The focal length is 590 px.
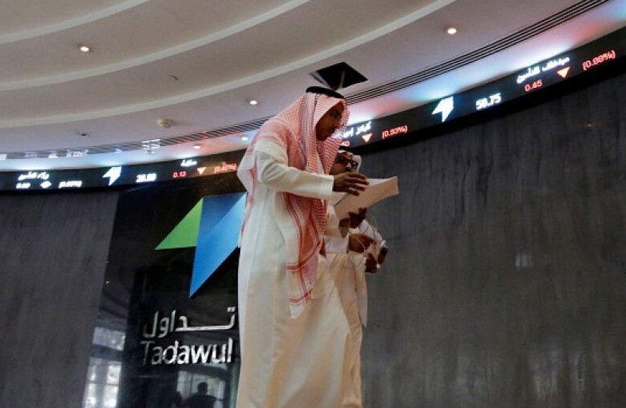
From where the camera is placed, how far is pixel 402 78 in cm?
523

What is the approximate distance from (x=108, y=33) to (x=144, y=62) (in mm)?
388

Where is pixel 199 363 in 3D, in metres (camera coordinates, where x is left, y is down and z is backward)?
(1.13, 1.58, -5.84)

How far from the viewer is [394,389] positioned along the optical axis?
186 inches

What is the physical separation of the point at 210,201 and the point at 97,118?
1.47 metres

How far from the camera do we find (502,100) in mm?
4907

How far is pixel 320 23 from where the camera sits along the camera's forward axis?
477cm

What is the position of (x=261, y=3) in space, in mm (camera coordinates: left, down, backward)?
(416, -1619, -4784)

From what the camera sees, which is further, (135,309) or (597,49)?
(135,309)

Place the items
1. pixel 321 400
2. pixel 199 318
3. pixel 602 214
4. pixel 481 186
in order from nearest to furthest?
pixel 321 400 < pixel 602 214 < pixel 481 186 < pixel 199 318

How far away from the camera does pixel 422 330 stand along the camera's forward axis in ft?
15.5

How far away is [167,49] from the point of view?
5.37 m

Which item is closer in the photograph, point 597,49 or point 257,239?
point 257,239

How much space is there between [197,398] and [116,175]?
297 cm

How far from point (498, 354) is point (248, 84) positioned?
3.18 metres

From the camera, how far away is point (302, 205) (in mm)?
1927

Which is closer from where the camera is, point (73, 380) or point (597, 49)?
point (597, 49)

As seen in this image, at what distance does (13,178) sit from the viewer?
743 cm

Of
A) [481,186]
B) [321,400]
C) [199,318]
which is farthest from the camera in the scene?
[199,318]

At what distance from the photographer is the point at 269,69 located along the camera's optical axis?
547cm

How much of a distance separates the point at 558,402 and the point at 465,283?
3.61 ft

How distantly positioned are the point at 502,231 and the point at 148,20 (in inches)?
134

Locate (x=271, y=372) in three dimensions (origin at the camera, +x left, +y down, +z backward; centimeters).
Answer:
(12, 49, -171)
